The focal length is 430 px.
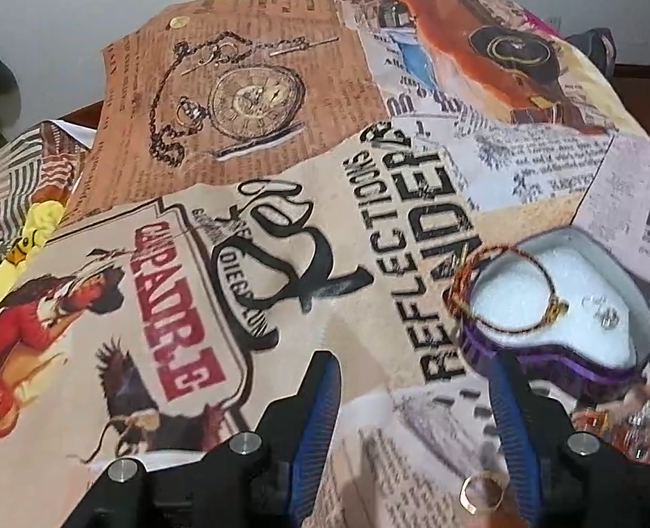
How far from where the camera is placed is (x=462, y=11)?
0.637 meters

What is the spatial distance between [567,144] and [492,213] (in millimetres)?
122

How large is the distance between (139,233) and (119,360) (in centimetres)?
18.9

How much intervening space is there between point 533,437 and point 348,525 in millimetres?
116

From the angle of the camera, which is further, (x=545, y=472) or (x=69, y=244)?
(x=69, y=244)

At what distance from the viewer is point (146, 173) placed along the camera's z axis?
483 mm

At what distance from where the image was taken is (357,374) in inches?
8.10

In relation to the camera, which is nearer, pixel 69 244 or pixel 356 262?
pixel 356 262

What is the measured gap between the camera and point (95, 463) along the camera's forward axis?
193 mm

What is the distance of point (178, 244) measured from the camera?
0.307 m

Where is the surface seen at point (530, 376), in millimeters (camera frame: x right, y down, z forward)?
(101, 58, 191)

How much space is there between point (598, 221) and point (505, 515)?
218mm

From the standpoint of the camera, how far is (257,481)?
75mm

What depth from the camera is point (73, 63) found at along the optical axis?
121.8 centimetres

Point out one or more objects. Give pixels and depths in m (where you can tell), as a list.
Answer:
- thin gold ring (480, 493)
- newspaper-collage print blanket (305, 224): 0.297 m

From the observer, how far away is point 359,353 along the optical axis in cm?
21.4

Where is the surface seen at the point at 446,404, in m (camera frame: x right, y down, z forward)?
(0.056, 0.068, 0.190)

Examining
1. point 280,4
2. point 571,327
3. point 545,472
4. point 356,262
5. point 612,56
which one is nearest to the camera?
point 545,472
